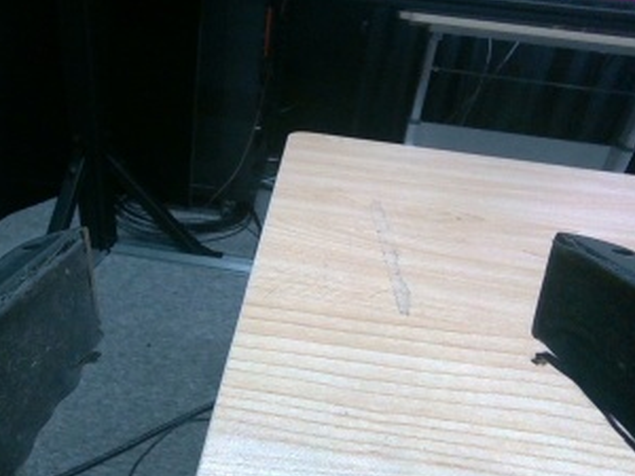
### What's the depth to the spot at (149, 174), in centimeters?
around 122.5 cm

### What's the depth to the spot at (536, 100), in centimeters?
around 125.4 cm

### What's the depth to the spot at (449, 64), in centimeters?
around 120.8 cm

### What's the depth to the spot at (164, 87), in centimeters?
around 110.3 cm

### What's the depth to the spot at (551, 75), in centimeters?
around 122.4 cm

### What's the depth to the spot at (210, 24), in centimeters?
around 106.0 cm

